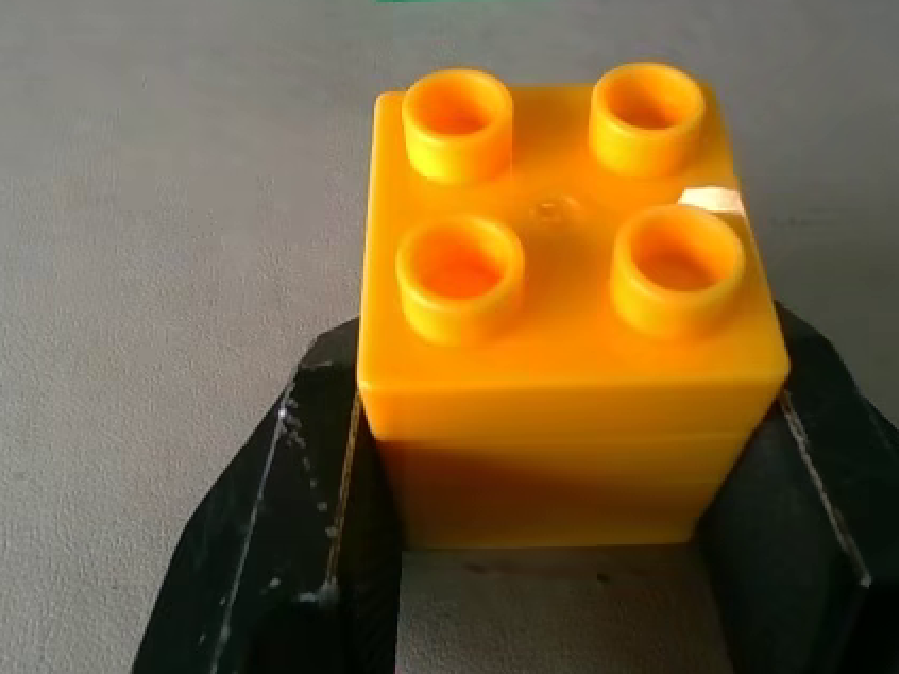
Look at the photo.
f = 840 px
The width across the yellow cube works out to 0.034 meters.
